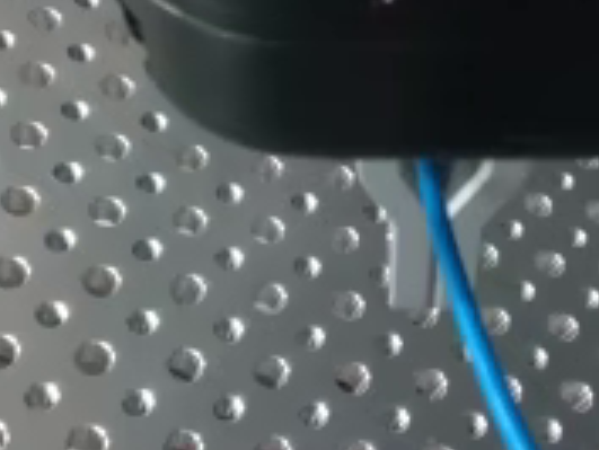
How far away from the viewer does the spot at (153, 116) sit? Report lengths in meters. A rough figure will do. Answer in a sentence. Relative to the camera, the spot at (153, 116) sits at a depth of 0.27 meters.
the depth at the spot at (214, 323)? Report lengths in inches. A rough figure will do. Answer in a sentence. The depth of the spot at (214, 323) is 10 inches.
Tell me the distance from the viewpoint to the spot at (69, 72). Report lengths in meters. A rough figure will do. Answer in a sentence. Measured from the camera, the spot at (69, 72) is 0.27 meters away.
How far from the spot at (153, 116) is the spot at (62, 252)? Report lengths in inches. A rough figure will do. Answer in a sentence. A straight line from the spot at (62, 252) to the spot at (153, 116) would be 2 inches long.
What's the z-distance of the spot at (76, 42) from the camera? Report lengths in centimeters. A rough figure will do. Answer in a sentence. From the viewpoint of this photo, the spot at (76, 42) is 28 centimeters away.
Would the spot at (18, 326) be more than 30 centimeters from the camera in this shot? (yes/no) no
